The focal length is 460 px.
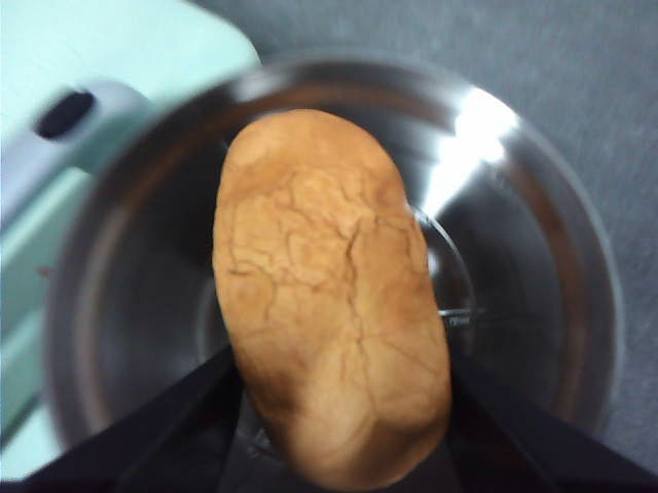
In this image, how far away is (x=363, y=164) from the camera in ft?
0.35

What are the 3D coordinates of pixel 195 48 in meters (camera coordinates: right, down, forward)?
(-0.065, -0.090, 0.214)

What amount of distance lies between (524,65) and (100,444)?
332 mm

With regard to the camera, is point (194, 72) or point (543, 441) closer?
point (543, 441)

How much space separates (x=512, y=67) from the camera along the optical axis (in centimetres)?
31.7

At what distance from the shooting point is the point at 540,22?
329mm

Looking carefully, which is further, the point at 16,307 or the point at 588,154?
the point at 588,154

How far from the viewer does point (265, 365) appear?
0.321ft

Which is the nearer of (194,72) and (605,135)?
(194,72)

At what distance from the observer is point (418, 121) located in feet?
0.50

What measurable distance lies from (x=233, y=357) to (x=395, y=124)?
0.311 feet

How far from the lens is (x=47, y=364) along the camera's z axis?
0.404 ft

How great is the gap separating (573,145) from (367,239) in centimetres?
25.2

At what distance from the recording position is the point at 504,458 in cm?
8.0

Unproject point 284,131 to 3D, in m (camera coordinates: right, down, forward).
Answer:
(-0.013, -0.027, 0.112)

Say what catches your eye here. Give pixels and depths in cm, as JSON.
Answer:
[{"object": "potato", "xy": [329, 298], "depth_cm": 9.6}]

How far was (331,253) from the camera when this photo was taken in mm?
98

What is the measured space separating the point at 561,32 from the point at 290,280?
1.060 ft
